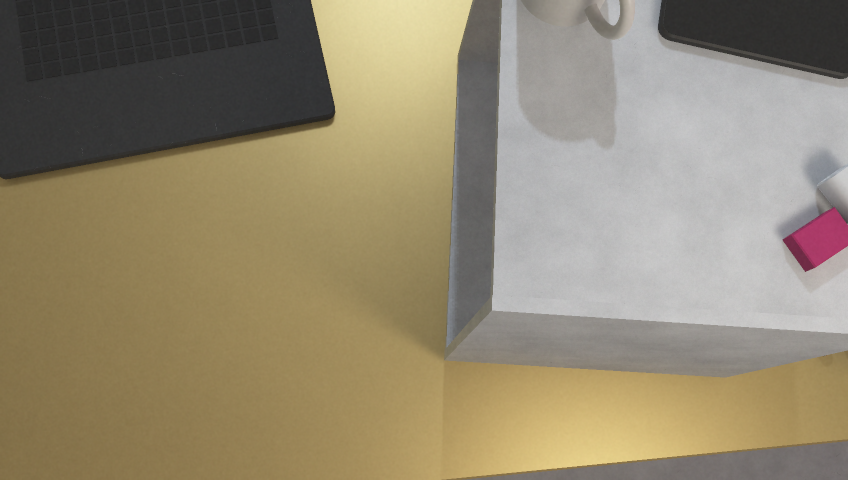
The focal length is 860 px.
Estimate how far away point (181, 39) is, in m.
0.922
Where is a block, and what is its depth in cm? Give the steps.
Position in the image: (818, 239)
Opposite edges: (808, 223), (830, 256)
Size in the image = √((830 − 808)² + (256 − 223)²) = 40 px
Actual size ≈ 2.7 cm
Distance from the camera = focal length × actual size ÷ size in the image = 860 × 2.7 ÷ 40 = 58.0 cm
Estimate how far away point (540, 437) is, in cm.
86.2
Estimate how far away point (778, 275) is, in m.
0.609
